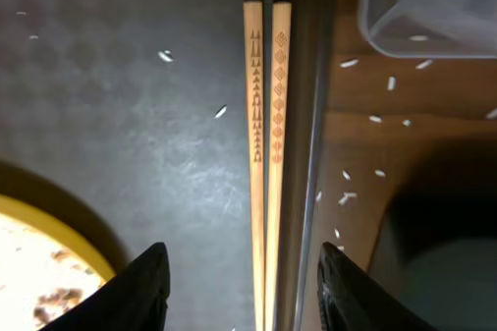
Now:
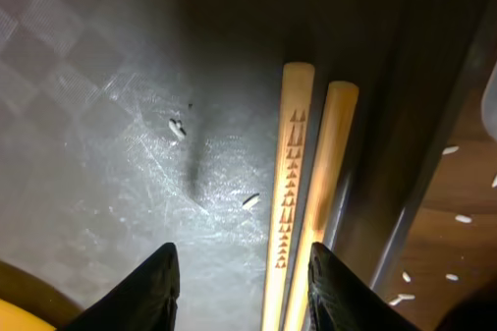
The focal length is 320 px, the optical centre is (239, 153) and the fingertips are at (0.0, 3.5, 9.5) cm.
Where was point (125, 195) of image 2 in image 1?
[134, 111]
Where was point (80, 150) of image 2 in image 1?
[103, 79]
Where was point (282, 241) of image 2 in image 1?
[256, 136]
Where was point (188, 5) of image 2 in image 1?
out of view
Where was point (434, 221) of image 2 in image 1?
[353, 124]
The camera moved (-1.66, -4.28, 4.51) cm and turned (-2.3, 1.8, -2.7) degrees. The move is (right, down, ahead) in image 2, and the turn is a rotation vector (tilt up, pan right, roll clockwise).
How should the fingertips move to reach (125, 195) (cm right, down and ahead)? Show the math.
Same point in image 1: (134, 111)
Lens distortion: small
With the camera's turn undone = (134, 111) rotated by (2.3, -1.8, 2.7) degrees = (124, 92)
Disparity in y = 92 - 195 = -103 px
Pixels from centre = 92 - 153 = -61 px
Depth = (focal length * move down - pixels from centre * move ahead) / disparity = (320 * (-4.28) - (-61) * 4.51) / (-103) = (-1369.6 - (-275.11)) / (-103) = -1094.49 / (-103) = 10.6 cm
Right of the camera = (x - centre x) * depth / focal length = (125 - 239) * 10.6 / 320 = -3.8 cm
Down from the camera = (y - centre y) * depth / focal length = (195 - 153) * 10.6 / 320 = 1.4 cm
From the fingertips = (right, down, depth) - fingertips = (-3.8, 1.4, 10.6) - (0.0, 3.5, 9.5) = (-3.8, -2.1, 1.1) cm
Between the fingers? no
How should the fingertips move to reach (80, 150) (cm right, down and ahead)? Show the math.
Same point in image 1: (103, 79)
Lens distortion: small
With the camera's turn undone = (103, 79) rotated by (2.3, -1.8, 2.7) degrees = (93, 57)
Disparity in y = 57 - 150 = -93 px
Pixels from centre = 57 - 153 = -96 px
Depth = (focal length * move down - pixels from centre * move ahead) / disparity = (320 * (-4.28) - (-96) * 4.51) / (-93) = (-1369.6 - (-432.96)) / (-93) = -936.64 / (-93) = 10.1 cm
Right of the camera = (x - centre x) * depth / focal length = (80 - 239) * 10.1 / 320 = -5.0 cm
Down from the camera = (y - centre y) * depth / focal length = (150 - 153) * 10.1 / 320 = -0.1 cm
From the fingertips = (right, down, depth) - fingertips = (-5.0, -0.1, 10.1) - (0.0, 3.5, 9.5) = (-5.0, -3.6, 0.6) cm
Between the fingers? no
